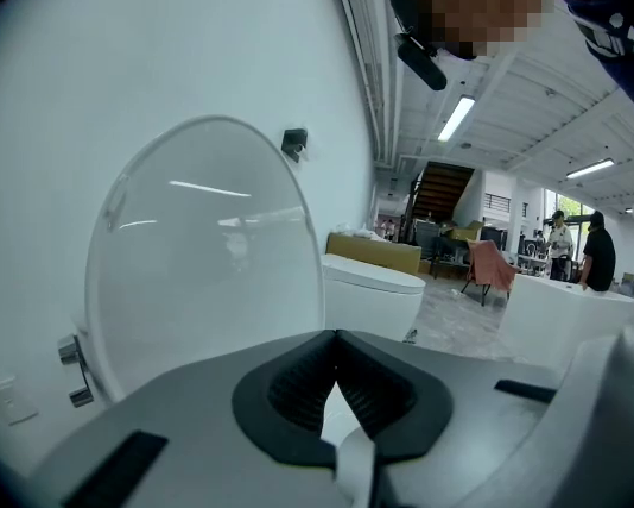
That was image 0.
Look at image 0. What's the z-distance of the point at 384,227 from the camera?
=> Around 4.38 metres.
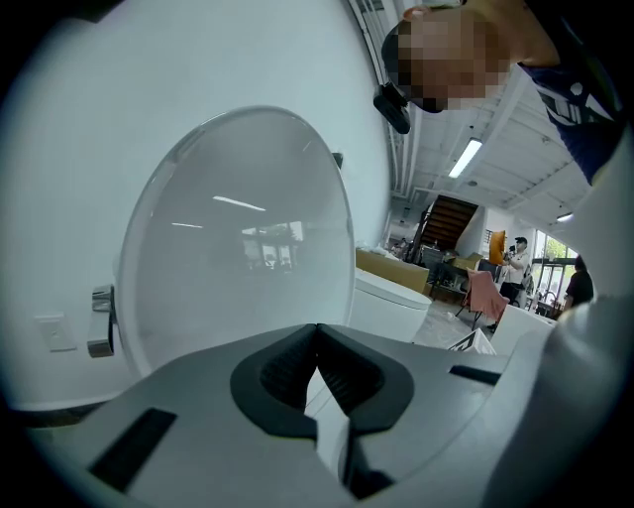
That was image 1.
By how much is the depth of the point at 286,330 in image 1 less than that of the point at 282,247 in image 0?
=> 0.22 metres.
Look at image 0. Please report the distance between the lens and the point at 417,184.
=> Around 4.04 metres.
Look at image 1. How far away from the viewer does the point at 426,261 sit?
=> Around 3.39 metres.
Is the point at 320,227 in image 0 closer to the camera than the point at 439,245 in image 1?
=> Yes.
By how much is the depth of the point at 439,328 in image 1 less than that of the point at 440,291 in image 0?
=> 0.97 metres.
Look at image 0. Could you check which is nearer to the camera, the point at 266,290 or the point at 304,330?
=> The point at 266,290.
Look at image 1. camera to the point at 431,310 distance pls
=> Around 2.17 metres.
